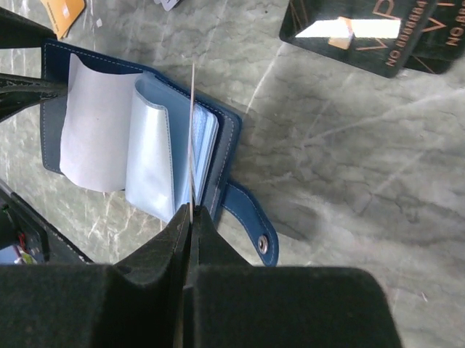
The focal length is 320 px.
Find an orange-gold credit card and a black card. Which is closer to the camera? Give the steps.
Orange-gold credit card: at (60, 14), depth: about 25.7 cm
Black card: at (362, 32), depth: about 12.3 cm
Comparison: 12.3 < 25.7
Closer: black card
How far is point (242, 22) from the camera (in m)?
0.158
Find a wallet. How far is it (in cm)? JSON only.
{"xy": [220, 192], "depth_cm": 19.4}
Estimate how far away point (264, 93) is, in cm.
16.1
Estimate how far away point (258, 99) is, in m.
0.165
